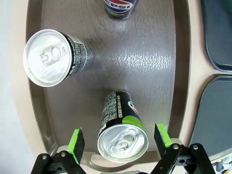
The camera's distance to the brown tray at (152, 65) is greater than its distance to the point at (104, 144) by 9.8 centimeters.
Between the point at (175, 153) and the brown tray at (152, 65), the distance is 16.5 centimeters.
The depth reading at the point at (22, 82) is 22.1 centimeters.
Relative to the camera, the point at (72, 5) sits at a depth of 18.3 centimeters.
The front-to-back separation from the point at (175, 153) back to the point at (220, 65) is 13.8 centimeters.
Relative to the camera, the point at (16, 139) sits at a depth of 26.9 centimeters.
